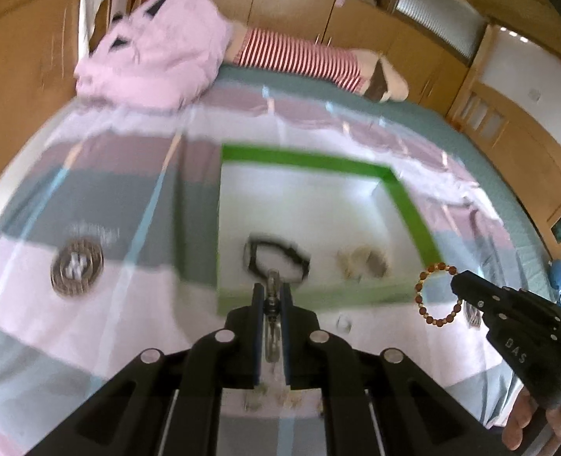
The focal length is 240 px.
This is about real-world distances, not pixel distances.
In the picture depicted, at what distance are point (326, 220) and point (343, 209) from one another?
0.044m

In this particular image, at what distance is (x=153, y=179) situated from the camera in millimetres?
320

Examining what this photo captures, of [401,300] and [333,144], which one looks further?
[333,144]

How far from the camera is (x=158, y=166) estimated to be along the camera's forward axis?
33.9 cm

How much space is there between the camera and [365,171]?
36.6cm

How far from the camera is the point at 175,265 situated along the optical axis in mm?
246

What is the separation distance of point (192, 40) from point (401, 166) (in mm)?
630

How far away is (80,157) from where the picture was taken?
0.303 m

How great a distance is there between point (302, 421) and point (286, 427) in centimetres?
1.7

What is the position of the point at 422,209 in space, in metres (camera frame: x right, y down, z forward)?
(0.287, -0.037, 0.423)

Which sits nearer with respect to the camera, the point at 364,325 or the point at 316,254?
the point at 364,325

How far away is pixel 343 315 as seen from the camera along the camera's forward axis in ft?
0.858

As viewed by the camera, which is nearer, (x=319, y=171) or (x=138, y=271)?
(x=138, y=271)

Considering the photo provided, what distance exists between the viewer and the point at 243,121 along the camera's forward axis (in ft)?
1.569

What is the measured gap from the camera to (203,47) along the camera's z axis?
0.485m

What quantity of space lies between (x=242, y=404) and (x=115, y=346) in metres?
0.136

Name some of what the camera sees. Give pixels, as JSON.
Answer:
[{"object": "amber bead bracelet", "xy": [436, 292]}]

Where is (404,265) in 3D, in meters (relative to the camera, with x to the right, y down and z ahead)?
(0.188, 0.056, 0.327)
